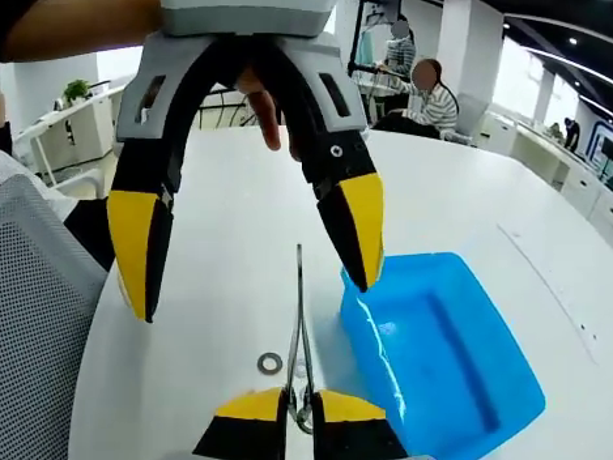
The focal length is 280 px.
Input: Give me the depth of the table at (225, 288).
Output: 0.247 m or so.
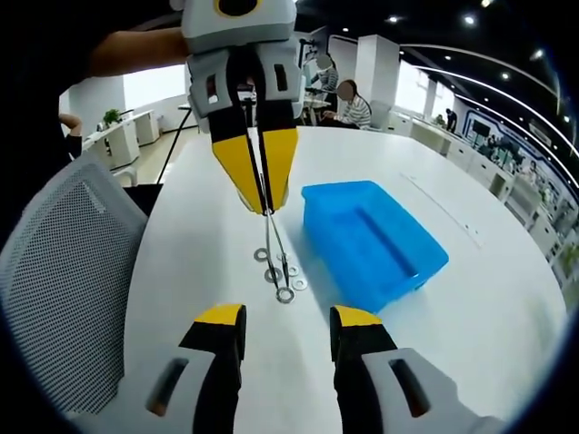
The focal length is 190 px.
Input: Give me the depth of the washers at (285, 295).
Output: 0.180 m or so.
